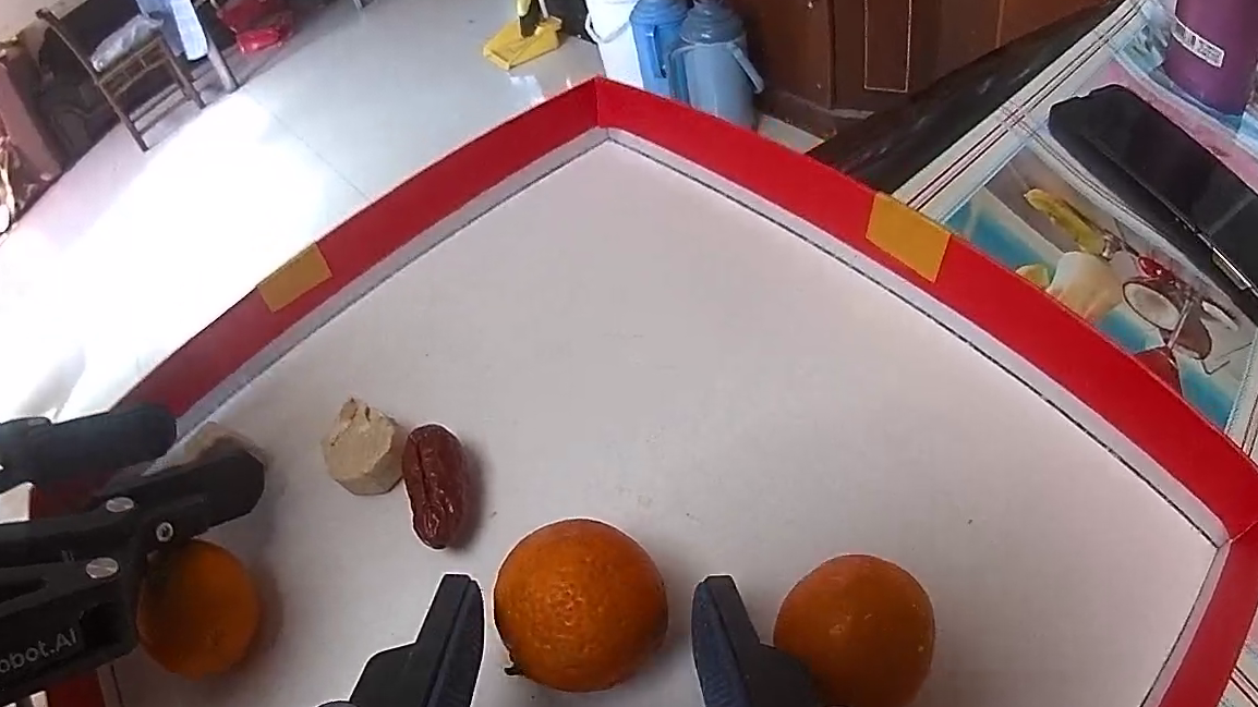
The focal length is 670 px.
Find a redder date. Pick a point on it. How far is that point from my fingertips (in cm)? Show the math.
Where the fingertips would meet: at (586, 606), depth ≈ 12.9 cm
Redder date: at (436, 467), depth ≈ 15.4 cm
Forward = object depth - fingertip depth = 15.4 - 12.9 = 2.5 cm
Right of the fingertips ≈ -3.5 cm
Down from the fingertips ≈ -2.6 cm
Straight-line distance = √(forward² + right² + down²) = √(2.5² + (-3.5)² + (-2.6)²) = 5.0 cm
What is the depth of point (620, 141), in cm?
24.0
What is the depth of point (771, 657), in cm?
9.3
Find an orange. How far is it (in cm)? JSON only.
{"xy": [582, 610], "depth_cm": 11.2}
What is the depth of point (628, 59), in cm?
159.7
